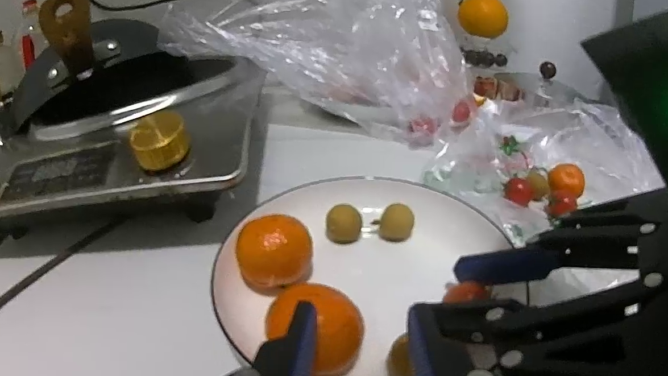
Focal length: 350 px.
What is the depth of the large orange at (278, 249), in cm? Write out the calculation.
True span ~ 4.3 cm
Edges: (237, 261), (311, 240)
Apparent span = sqrt((311 - 237)**2 + (261 - 240)**2) = 77 px
Depth = focal length * true span / apparent span = 350 * 4.3 / 77 = 19.5 cm
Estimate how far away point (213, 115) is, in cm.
24.5
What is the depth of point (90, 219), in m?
0.252
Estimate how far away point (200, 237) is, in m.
0.250
